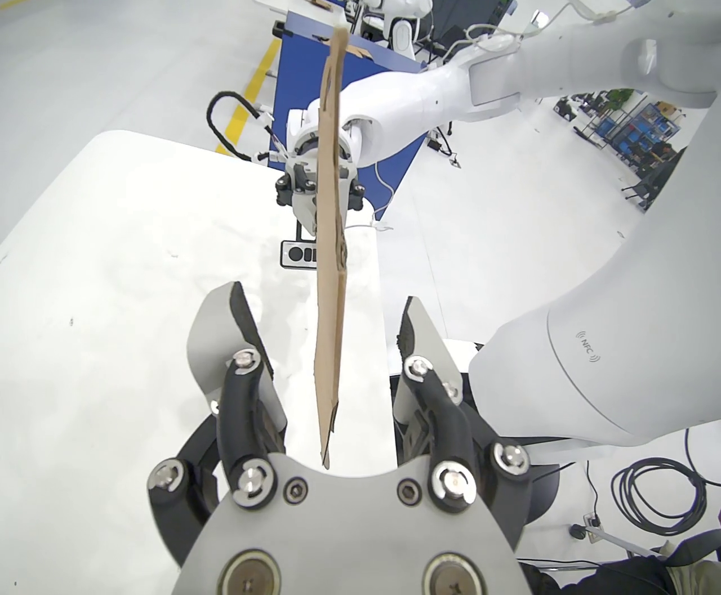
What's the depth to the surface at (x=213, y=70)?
2.09 m.
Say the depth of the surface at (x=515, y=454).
0.07 m.
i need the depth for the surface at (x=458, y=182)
2.50 m.
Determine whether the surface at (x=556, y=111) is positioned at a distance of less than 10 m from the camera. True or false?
True.
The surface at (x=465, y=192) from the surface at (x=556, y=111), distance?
5.40 m.
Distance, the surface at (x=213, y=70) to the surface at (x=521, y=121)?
4.83 m.
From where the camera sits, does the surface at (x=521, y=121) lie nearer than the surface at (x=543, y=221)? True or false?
False.
